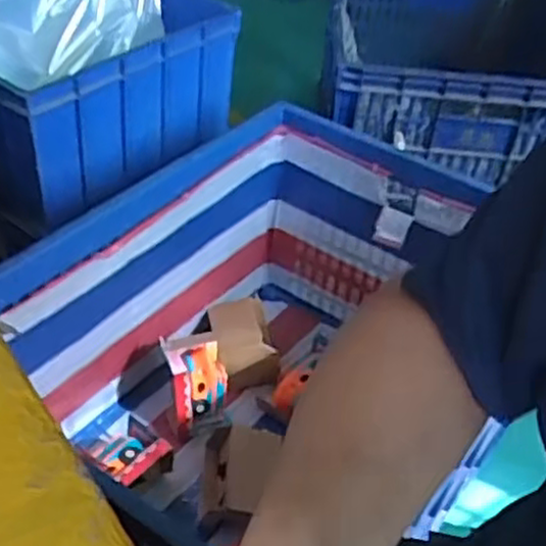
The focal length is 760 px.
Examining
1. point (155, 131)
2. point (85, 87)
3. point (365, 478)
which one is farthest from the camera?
point (155, 131)

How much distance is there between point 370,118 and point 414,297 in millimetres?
1289

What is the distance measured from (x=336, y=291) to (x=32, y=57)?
2.493ft

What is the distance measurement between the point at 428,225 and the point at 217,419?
50.1 cm

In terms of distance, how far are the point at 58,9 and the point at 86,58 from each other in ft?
0.33

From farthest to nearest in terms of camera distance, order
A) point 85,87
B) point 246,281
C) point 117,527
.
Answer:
1. point 246,281
2. point 85,87
3. point 117,527

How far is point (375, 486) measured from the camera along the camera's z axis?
1.043 feet

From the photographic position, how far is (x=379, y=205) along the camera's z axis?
138.7 centimetres

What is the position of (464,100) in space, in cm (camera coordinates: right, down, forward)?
(38.5, -34.2, 162.2)

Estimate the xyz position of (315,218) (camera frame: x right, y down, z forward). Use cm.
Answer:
(8.0, -10.0, 148.4)

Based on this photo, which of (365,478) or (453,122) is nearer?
(365,478)

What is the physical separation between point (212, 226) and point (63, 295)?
34.6 centimetres

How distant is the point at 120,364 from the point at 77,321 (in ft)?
0.58

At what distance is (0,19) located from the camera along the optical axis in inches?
57.36

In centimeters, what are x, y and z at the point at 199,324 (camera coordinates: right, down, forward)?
(-14.4, 10.1, 146.5)

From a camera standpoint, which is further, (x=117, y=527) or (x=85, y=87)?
(x=85, y=87)

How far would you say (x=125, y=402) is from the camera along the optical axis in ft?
4.45

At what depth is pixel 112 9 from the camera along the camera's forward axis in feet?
5.21

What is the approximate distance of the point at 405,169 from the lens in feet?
4.46

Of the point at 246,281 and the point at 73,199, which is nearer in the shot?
the point at 73,199

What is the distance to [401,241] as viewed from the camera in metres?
1.35

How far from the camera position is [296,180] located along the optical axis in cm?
147.6

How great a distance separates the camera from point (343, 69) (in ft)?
5.33
